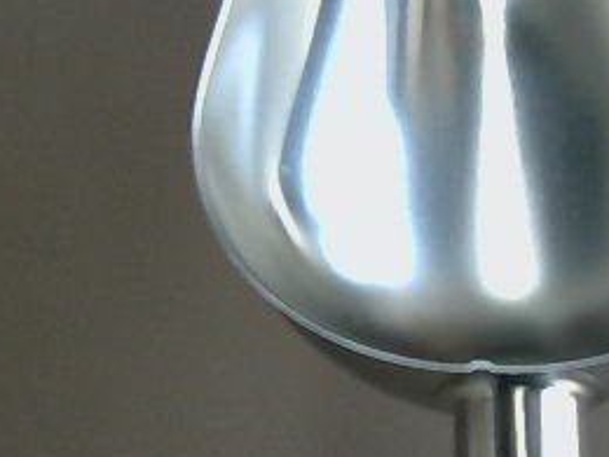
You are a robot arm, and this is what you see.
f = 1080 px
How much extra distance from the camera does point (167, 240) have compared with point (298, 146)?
18.5 centimeters
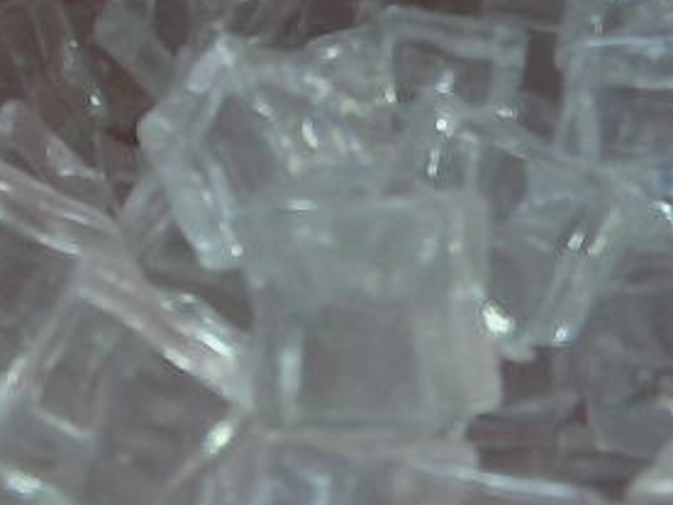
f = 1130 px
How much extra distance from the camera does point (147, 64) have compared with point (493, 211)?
3.9 centimeters
